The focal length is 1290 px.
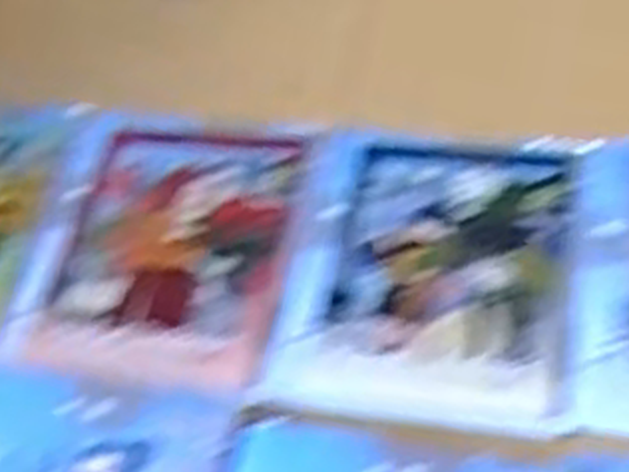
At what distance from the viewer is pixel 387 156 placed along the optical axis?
0.532m

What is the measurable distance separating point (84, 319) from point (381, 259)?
0.115 meters

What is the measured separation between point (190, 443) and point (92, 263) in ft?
0.339

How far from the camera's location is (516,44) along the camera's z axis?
57.5cm

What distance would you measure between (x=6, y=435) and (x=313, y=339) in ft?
0.368

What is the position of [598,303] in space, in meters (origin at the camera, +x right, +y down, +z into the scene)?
(0.104, 0.025, 0.467)

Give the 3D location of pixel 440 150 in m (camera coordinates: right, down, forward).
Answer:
(0.053, -0.036, 0.535)

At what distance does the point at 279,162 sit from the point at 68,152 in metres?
0.092

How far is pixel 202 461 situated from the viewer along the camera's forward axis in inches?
17.12

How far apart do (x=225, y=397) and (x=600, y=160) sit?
18.3cm

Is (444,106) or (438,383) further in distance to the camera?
(444,106)

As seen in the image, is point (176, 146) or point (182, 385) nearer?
point (182, 385)

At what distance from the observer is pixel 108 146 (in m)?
0.556

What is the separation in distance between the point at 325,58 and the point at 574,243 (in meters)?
0.153

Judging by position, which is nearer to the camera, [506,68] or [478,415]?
[478,415]

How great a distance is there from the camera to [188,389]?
458 mm

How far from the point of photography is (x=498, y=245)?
492mm

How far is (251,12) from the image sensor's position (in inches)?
23.75

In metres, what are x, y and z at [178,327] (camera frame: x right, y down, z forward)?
(-0.051, 0.034, 0.483)

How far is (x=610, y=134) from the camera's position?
0.537 meters

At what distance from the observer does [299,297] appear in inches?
19.11
